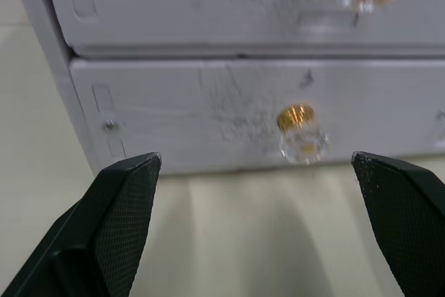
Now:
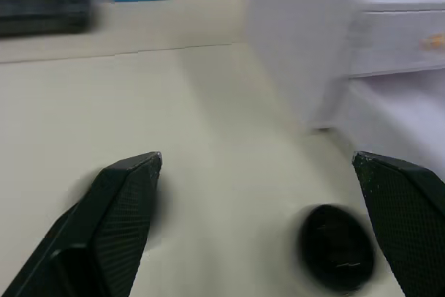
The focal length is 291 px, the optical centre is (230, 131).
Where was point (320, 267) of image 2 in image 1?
out of view
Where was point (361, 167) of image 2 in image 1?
on the gripper
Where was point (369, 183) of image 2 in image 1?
on the gripper
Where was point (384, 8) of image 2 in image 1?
out of view
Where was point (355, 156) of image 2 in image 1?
on the gripper
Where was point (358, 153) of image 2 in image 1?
on the gripper
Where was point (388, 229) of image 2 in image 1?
on the gripper
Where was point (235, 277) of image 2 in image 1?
out of view
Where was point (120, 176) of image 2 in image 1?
on the gripper
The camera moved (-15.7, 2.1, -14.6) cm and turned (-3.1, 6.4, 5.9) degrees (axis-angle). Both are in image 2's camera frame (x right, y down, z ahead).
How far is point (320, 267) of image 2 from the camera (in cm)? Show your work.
Same point in image 1: out of view, so can't triangulate
Depth ≈ 15.7 cm
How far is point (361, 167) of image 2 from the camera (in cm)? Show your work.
Same point in image 1: it moves with the camera, so can't triangulate
Depth ≈ 9.6 cm
